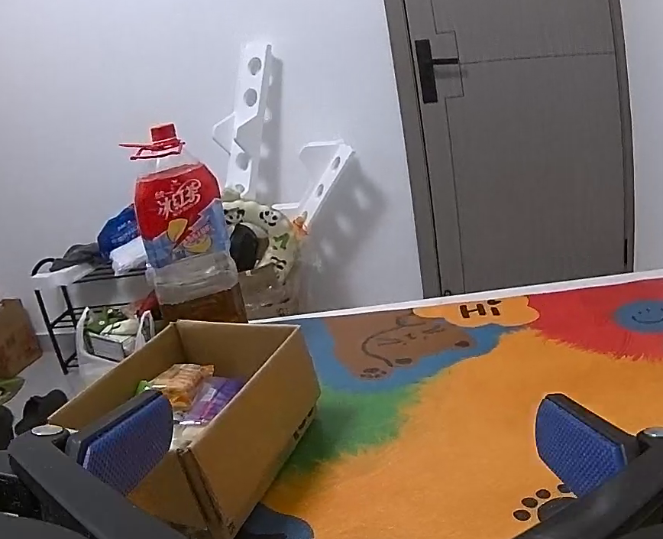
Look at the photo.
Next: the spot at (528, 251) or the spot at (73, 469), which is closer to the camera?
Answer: spot at (73, 469)
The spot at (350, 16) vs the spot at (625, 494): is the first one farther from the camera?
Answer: yes
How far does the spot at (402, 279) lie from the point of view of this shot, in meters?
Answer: 2.2
